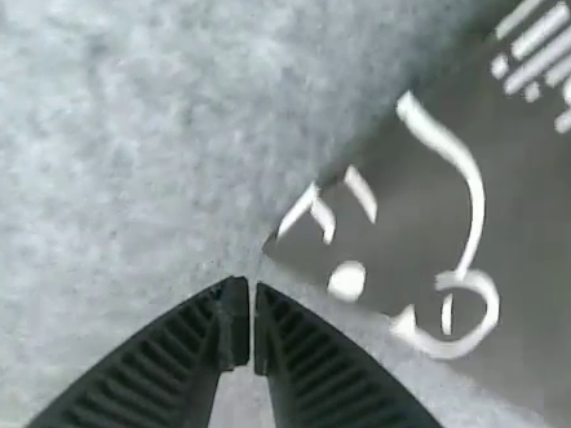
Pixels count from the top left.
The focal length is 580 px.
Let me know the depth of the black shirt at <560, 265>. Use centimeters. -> Approximately 16.9 cm.
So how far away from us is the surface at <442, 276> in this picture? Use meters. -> It's about 0.169 m away.
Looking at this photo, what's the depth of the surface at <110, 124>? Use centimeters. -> 16.7 cm.
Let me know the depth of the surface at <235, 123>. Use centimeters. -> 16.2 cm or so.
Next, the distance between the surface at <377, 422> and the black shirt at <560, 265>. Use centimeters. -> It's about 10.4 cm.
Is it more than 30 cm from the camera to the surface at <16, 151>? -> No.
